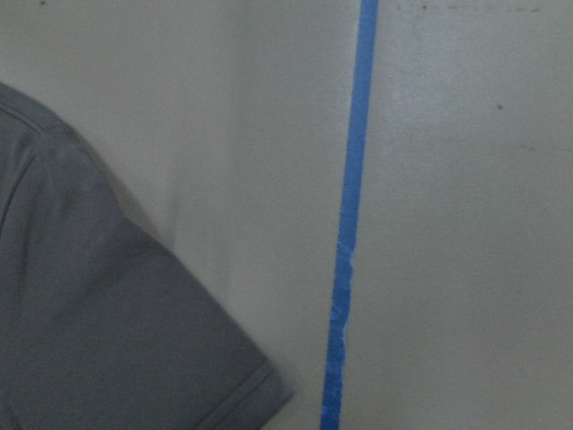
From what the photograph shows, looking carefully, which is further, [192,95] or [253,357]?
[192,95]

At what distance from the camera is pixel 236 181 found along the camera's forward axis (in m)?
0.240

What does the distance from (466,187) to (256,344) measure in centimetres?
14.0

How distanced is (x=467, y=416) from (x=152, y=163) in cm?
21.9

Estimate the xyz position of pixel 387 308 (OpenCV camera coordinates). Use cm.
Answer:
(5.2, 5.0, 21.8)

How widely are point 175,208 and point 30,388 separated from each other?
0.437ft

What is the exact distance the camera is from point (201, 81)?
25.2 centimetres

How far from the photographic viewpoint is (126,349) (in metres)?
0.234

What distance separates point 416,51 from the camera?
0.236 meters

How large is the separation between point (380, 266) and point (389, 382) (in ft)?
0.195

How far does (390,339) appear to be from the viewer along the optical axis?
215 mm

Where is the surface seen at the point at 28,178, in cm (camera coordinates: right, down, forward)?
(-16.2, -2.2, 25.8)

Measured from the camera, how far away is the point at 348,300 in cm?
22.1

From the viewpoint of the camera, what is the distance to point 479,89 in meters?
0.228

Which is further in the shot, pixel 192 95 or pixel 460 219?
pixel 192 95

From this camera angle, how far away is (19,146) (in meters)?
0.262

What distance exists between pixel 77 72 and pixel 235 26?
0.346 ft

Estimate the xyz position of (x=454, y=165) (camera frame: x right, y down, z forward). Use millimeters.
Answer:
(90, -26, 223)

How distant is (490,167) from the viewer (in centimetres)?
22.0

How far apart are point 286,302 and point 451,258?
90 millimetres
